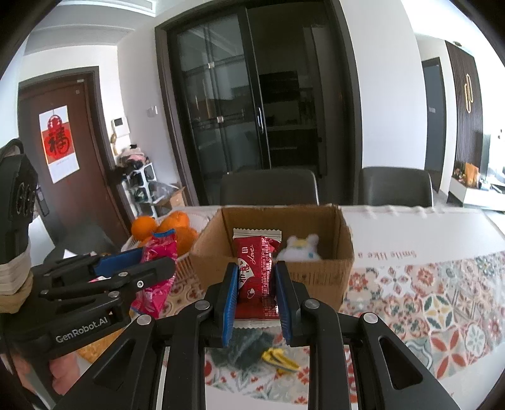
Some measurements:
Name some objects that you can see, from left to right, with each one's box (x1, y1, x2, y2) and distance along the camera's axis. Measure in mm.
orange fruit: [131, 216, 157, 241], 478 mm
orange fruit: [156, 211, 190, 233], 464 mm
brown cardboard box: [169, 187, 186, 208], 1719 mm
orange fruit: [175, 226, 199, 257], 400 mm
brown cardboard box: [190, 206, 354, 310], 232 mm
dark green cloth: [209, 328, 274, 371], 253 mm
dark gray chair: [220, 168, 319, 206], 684 mm
yellow clip: [262, 348, 300, 372], 230 mm
white plush toy: [277, 234, 321, 261], 332 mm
dark gray chair: [358, 167, 433, 208], 627 mm

